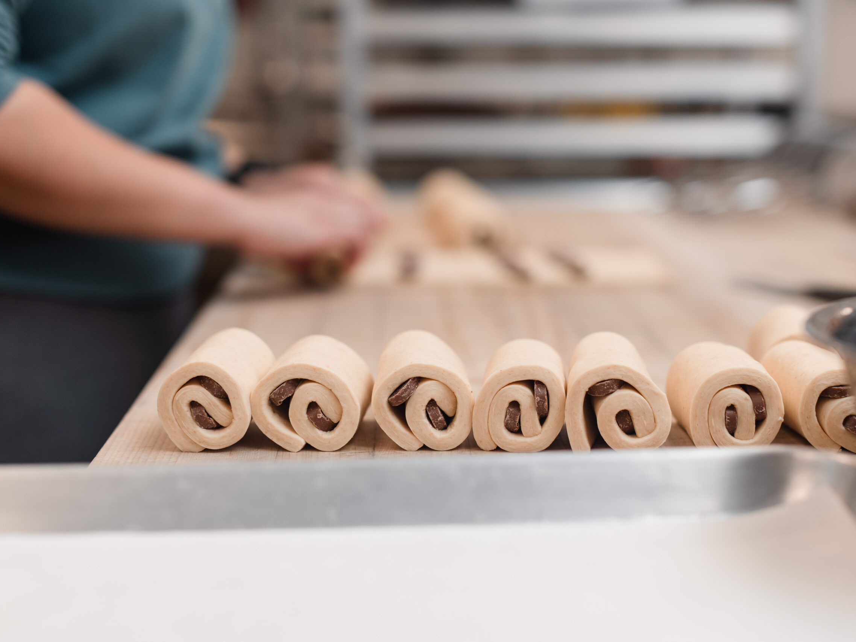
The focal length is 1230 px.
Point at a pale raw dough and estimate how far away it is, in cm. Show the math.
Position in the image: (231, 374)
Opposite edges: (175, 445), (254, 334)
Size in pixels = sqrt((254 - 175)**2 + (445 - 334)**2) = 136 px
True size ~ 6.4 cm
Distance = focal length * true size / size in pixels = 1230 * 6.4 / 136 = 57.9 cm
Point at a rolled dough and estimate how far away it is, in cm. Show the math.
Position in the image: (316, 386)
Opposite edges: (267, 436), (359, 356)
Size in pixels = sqrt((359 - 267)**2 + (436 - 356)**2) = 122 px
True size ~ 5.7 cm
Distance = focal length * true size / size in pixels = 1230 * 5.7 / 122 = 57.5 cm
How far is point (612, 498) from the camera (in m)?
0.523
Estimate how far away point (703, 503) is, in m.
0.523
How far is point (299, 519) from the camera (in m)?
0.518
